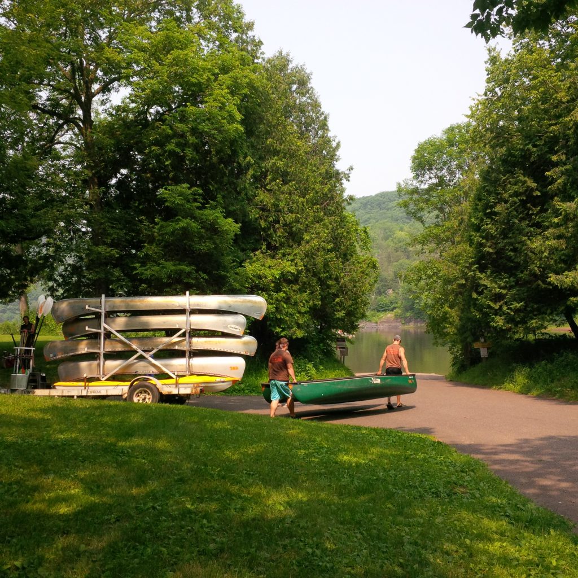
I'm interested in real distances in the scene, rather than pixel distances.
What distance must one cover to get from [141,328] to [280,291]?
11948 mm

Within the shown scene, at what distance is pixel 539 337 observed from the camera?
83.1 feet

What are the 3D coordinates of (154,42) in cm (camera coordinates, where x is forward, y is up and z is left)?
(2236, 921, 500)

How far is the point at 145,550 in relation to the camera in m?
4.57

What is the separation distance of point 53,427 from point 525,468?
6.86m

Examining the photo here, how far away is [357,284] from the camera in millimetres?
32938

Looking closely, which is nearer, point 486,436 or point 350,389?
point 486,436

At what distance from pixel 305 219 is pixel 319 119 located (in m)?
11.0

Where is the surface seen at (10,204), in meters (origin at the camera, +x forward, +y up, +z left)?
(20.28, 2.86, 9.43)

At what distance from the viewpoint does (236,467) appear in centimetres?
718

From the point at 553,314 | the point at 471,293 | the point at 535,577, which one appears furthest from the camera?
the point at 471,293

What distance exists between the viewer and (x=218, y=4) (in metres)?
28.6

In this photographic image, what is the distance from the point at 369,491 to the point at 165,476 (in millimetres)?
2250

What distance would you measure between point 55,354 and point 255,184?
1513 cm

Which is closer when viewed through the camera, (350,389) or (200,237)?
(350,389)

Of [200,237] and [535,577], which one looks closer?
[535,577]

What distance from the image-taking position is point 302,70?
37656mm

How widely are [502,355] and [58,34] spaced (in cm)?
2238

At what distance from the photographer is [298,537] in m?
5.05

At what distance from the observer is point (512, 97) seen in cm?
2312

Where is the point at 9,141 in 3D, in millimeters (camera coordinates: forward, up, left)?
(19625, 4834, 9159)

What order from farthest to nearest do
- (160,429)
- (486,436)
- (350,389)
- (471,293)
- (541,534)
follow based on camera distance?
1. (471,293)
2. (350,389)
3. (486,436)
4. (160,429)
5. (541,534)

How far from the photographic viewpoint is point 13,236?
69.6ft
